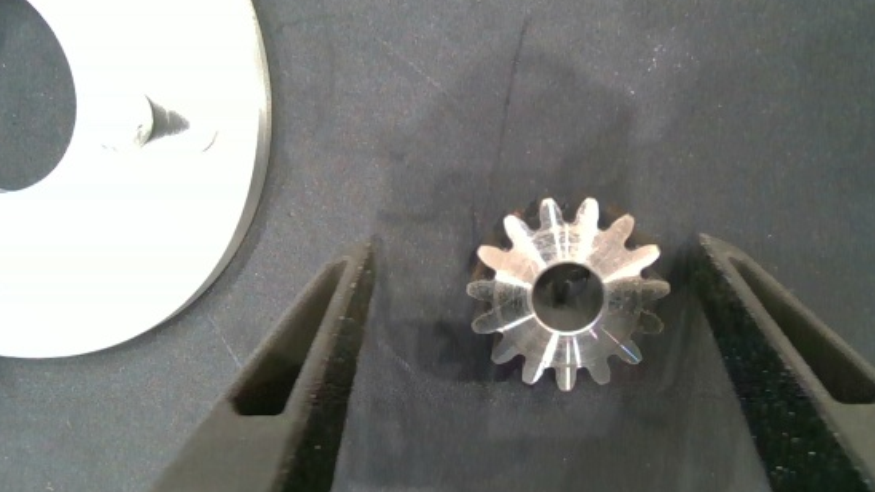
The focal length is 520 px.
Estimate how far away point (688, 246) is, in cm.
12.7
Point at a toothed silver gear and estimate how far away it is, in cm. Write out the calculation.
Location: (567, 333)
Edges: (548, 367), (591, 198)
Apparent size = √((591 − 548)² + (367 − 198)²) = 174 px
Actual size ≈ 3.7 cm
Depth = focal length × actual size ÷ apparent size = 520 × 3.7 ÷ 174 = 11.1 cm
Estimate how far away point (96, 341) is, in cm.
13.9
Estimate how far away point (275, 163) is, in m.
0.129
